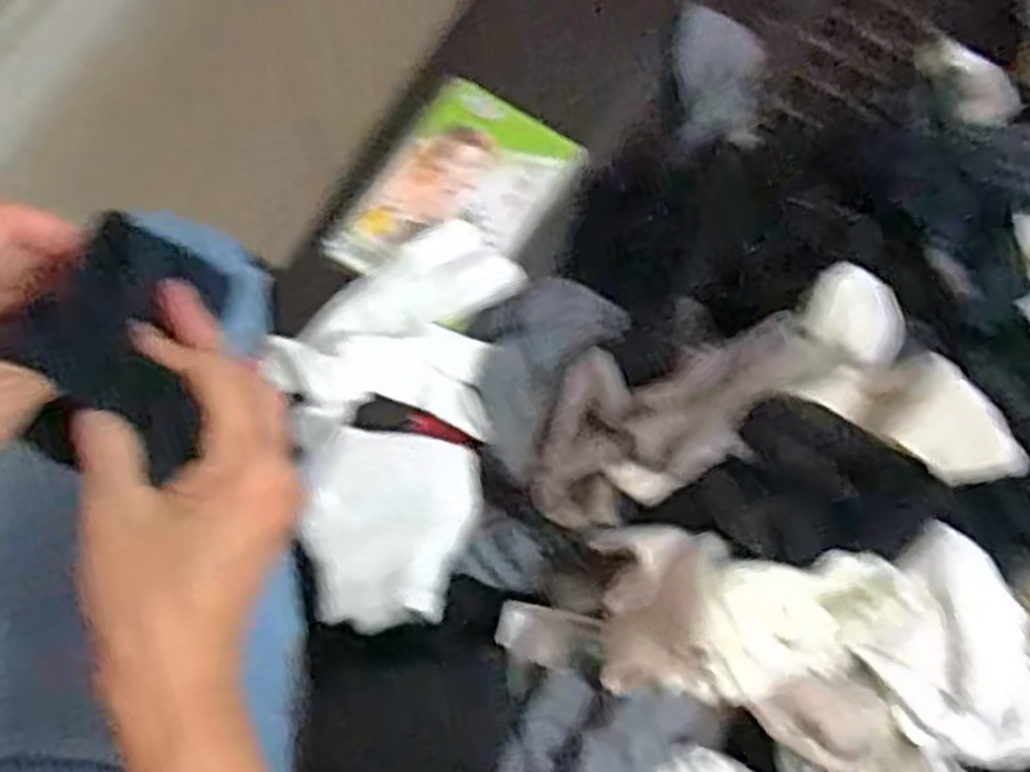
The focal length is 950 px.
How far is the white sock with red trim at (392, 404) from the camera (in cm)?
49.3
